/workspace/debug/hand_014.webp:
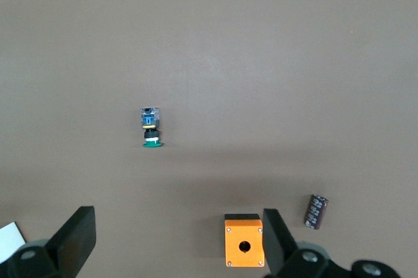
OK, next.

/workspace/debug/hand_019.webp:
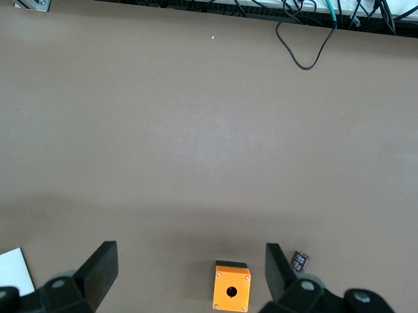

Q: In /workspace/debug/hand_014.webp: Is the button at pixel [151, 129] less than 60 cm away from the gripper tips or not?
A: yep
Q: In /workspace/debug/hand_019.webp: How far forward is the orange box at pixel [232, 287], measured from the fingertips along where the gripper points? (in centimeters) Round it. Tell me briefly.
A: About 33 cm along the axis.
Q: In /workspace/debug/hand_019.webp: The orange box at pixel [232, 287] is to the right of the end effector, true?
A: yep
